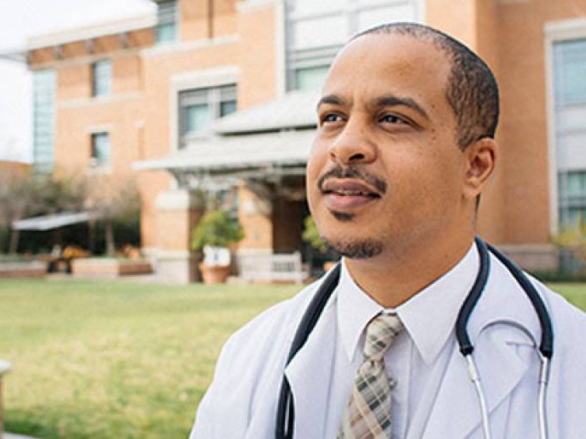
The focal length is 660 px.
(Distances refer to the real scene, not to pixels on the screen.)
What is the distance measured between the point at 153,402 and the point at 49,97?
3589cm

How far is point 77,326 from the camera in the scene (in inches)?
410

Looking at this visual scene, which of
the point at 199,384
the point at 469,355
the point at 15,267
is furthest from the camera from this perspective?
the point at 15,267

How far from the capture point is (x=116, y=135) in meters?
30.4

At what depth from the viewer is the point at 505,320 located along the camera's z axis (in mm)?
1236

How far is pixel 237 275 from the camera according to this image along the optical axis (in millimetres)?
21132

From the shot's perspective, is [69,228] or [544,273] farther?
[69,228]

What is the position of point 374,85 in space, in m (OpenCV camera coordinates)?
(0.15, -0.25, 1.21)

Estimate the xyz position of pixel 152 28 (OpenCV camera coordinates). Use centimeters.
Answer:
(-642, -871, 2999)

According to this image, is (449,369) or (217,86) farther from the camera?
(217,86)

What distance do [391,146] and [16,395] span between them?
5.84 meters

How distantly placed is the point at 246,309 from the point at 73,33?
82.8ft

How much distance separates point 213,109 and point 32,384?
19.5 m

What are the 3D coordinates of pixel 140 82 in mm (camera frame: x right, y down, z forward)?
(-7045, -6336, 30330)

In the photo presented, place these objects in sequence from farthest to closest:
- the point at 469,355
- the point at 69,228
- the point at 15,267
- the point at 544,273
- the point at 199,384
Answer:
the point at 69,228
the point at 15,267
the point at 544,273
the point at 199,384
the point at 469,355

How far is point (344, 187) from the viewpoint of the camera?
120 cm

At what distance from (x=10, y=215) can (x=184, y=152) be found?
9.66 m

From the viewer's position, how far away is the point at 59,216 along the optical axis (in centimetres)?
2827

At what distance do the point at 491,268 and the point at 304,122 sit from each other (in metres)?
17.2

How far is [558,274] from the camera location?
18.0 m

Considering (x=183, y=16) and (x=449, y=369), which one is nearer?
(x=449, y=369)

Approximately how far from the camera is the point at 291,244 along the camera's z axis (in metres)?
22.6

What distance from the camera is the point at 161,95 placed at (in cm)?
2601
